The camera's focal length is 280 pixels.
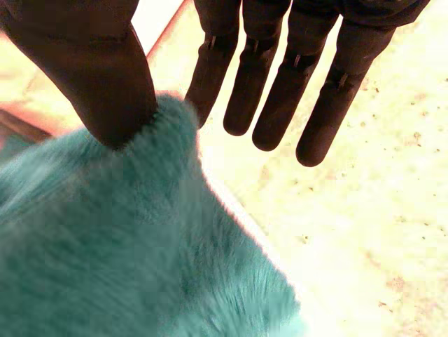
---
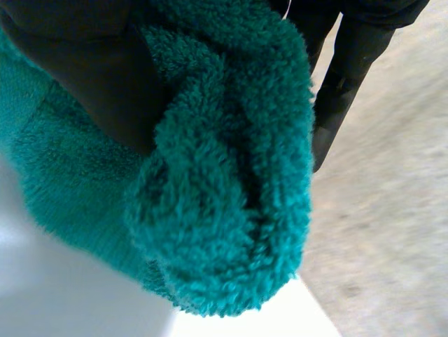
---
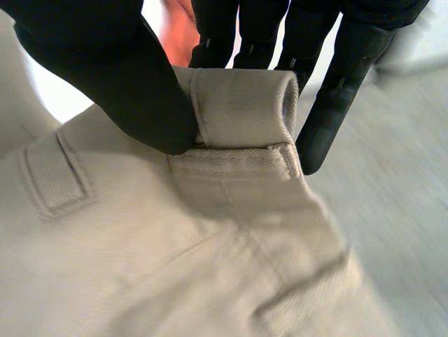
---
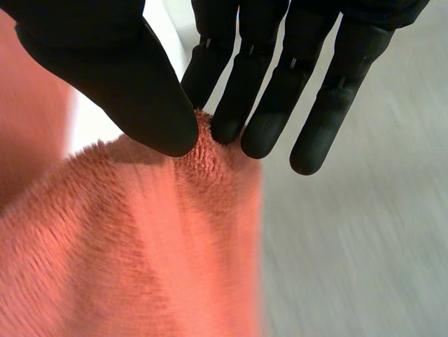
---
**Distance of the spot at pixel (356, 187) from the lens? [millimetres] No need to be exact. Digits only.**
581

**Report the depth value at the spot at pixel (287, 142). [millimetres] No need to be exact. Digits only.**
661

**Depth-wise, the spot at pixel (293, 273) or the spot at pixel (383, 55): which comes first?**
spot at pixel (293, 273)

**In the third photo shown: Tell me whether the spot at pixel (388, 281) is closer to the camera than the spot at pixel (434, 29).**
yep

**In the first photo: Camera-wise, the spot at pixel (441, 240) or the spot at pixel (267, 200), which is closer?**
spot at pixel (441, 240)

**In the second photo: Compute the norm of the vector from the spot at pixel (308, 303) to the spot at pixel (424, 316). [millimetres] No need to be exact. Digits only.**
193

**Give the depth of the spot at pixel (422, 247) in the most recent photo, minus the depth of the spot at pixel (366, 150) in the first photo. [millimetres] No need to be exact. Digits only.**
-102

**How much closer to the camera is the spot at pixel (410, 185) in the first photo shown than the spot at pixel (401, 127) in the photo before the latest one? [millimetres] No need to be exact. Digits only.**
129

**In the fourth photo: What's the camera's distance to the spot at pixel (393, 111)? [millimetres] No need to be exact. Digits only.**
619

